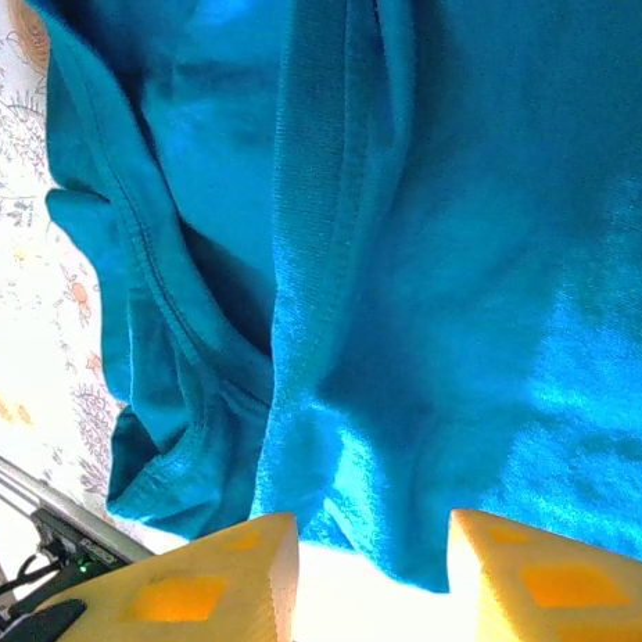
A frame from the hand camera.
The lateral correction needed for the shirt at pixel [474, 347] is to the right.
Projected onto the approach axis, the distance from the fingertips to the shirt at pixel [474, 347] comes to 57 mm.
